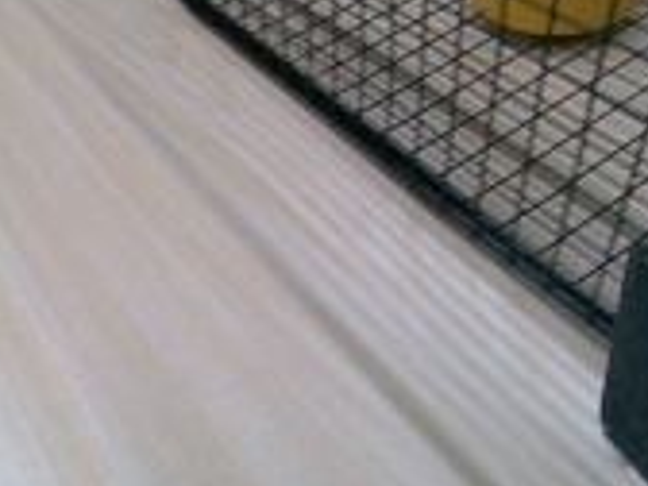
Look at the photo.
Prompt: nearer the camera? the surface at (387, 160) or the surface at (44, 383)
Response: The surface at (44, 383)

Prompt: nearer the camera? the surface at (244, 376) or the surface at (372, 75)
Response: The surface at (244, 376)

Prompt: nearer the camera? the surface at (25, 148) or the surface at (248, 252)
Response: The surface at (248, 252)

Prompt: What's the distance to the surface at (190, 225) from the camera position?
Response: Roughly 10 inches

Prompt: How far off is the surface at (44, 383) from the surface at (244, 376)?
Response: Roughly 2 inches

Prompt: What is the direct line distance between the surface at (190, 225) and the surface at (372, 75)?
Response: Roughly 3 inches

